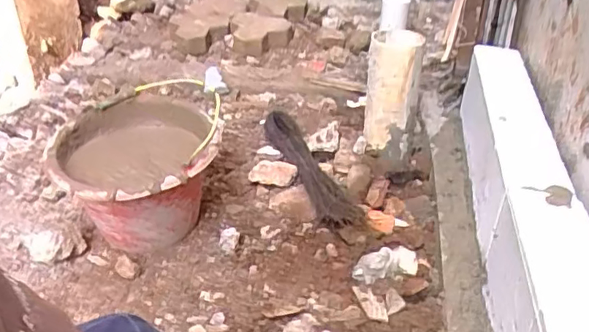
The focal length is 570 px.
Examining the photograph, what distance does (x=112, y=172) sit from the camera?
1.035 meters

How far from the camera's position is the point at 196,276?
101.2 cm

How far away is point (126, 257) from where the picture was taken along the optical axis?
103.0cm

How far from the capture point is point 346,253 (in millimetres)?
1111

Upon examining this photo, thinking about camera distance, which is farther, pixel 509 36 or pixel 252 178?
pixel 509 36

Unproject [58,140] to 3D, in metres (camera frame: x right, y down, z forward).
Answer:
(-0.432, -0.046, 1.036)

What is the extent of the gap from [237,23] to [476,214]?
1232 mm

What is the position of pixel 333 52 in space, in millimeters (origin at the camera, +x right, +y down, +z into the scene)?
(132, -382, 1909)

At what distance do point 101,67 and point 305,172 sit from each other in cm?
90.7

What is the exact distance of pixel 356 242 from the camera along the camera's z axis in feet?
3.686

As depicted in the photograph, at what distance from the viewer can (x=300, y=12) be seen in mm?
2057

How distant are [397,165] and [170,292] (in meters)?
0.596

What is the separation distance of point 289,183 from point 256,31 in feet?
2.960

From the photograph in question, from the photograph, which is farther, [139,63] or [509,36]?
[139,63]

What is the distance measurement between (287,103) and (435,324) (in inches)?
34.84

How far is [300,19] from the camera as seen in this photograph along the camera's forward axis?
6.903 ft

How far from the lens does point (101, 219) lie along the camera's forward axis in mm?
1017

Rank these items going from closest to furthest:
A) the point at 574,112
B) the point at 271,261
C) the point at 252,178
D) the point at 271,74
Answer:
the point at 574,112 < the point at 271,261 < the point at 252,178 < the point at 271,74

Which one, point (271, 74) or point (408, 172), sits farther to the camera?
point (271, 74)

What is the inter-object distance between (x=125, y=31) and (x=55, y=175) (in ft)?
4.281

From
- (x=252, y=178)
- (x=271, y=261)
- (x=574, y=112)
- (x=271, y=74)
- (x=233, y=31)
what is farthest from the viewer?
(x=233, y=31)

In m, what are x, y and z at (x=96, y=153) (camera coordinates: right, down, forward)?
(-0.380, -0.023, 1.089)

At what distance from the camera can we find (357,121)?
1514 mm
